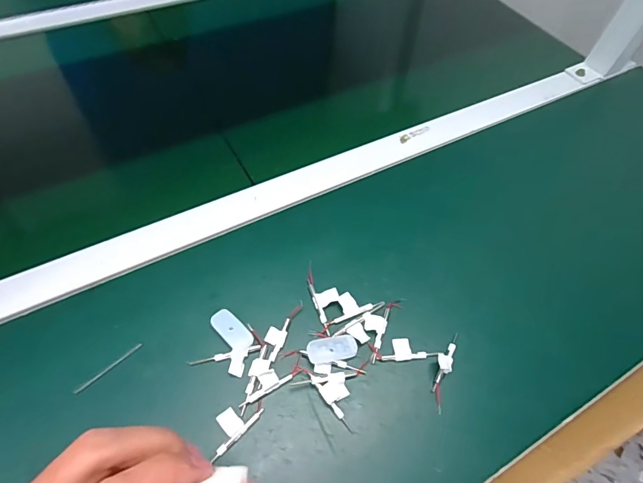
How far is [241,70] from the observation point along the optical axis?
929 millimetres

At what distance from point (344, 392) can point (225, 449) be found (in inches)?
3.99

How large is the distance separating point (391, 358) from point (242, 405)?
5.13 inches

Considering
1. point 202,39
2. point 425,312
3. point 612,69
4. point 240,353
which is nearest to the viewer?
point 240,353

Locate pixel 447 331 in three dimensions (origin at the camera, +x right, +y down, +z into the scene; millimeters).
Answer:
(116, 82, 376)

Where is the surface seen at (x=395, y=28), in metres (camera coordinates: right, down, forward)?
(0.171, -0.488, 0.940)

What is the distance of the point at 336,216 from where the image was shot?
0.44 metres

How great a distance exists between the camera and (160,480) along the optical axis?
0.17m

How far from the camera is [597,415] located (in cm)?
35.6

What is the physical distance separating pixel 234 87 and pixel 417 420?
0.84 metres

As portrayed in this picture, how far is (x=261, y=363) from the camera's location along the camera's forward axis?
1.126 feet

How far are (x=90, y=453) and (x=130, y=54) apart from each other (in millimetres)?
811

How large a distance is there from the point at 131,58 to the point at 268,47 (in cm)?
28.3

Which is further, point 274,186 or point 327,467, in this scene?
point 274,186

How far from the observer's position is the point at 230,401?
0.32 meters

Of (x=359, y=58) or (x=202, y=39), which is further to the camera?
(x=359, y=58)

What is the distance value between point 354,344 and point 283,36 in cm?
76.8

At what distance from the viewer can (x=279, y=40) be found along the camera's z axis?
897 millimetres

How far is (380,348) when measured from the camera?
0.36 metres

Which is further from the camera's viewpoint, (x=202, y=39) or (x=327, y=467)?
(x=202, y=39)

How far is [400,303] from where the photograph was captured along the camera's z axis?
0.39m

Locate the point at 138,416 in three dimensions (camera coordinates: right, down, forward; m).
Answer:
(-0.144, 0.138, 0.323)

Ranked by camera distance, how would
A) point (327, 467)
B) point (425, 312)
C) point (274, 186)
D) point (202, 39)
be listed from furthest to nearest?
point (202, 39)
point (274, 186)
point (425, 312)
point (327, 467)
